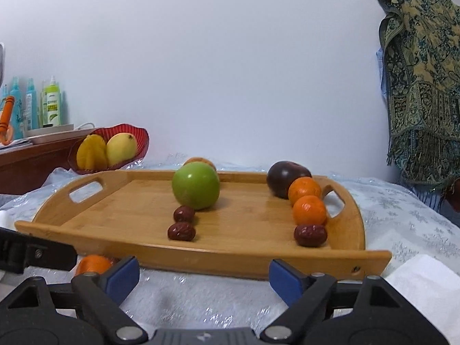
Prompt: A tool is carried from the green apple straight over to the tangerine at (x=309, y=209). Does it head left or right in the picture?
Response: right

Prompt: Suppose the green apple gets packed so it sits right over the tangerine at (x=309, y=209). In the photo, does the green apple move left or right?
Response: right

